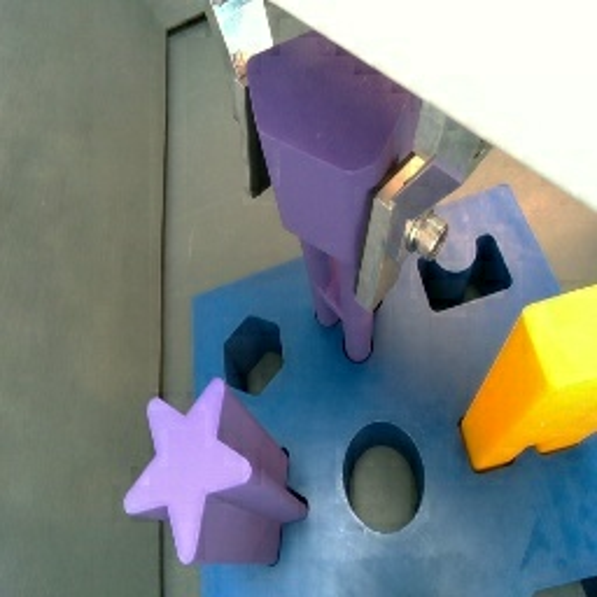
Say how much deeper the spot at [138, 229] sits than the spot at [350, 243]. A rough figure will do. 207 millimetres
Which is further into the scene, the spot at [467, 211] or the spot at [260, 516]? The spot at [467, 211]
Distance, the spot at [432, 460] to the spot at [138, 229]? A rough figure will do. 289 millimetres
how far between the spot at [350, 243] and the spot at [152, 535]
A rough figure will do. 219 millimetres
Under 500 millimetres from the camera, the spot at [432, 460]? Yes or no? Yes
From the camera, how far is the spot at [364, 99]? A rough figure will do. 121 millimetres
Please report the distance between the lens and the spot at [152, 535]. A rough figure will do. 255 millimetres
